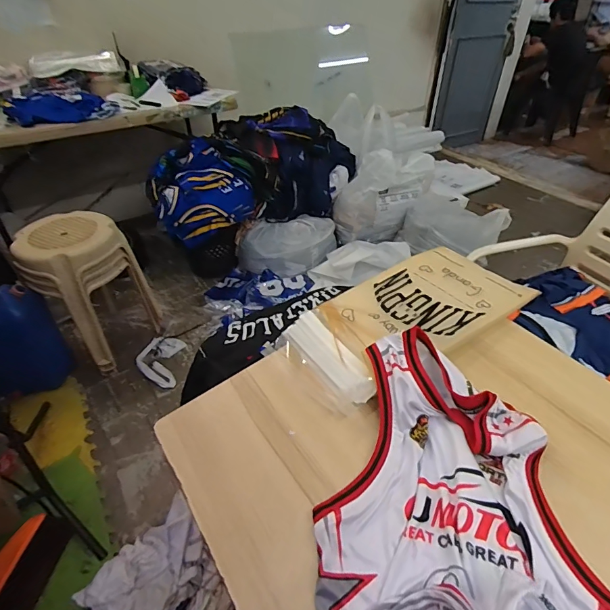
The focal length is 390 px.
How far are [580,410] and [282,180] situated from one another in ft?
5.021

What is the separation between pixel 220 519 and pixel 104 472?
91.9cm

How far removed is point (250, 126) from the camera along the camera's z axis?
72.23 inches

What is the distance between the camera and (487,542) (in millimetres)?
453

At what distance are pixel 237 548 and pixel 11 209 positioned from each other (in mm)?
2161

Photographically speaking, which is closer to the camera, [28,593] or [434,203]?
[28,593]

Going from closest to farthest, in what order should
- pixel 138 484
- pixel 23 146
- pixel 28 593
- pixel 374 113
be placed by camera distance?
pixel 28 593 → pixel 138 484 → pixel 23 146 → pixel 374 113

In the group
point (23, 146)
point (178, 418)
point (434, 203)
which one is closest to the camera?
point (178, 418)

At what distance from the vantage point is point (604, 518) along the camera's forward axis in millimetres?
465

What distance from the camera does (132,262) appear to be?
1.444 meters

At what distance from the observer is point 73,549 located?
1046mm

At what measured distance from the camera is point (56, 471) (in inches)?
47.71

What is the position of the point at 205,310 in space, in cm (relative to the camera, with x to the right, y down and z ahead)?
(-44.7, 2.3, 177.1)

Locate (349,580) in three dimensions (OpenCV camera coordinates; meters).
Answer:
(0.050, 0.308, 0.439)

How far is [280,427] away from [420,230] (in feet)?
5.134

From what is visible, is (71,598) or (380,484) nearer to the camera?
(380,484)

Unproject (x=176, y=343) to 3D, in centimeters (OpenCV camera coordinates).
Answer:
(-53.6, 15.9, 163.1)

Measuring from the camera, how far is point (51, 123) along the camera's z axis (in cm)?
158.4

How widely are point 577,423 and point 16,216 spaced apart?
2428 mm

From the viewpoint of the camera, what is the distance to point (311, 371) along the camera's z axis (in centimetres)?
65.4

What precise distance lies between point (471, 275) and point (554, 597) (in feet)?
1.702

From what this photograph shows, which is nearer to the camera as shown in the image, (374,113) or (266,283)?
(266,283)

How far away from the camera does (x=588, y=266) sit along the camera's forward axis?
3.283ft
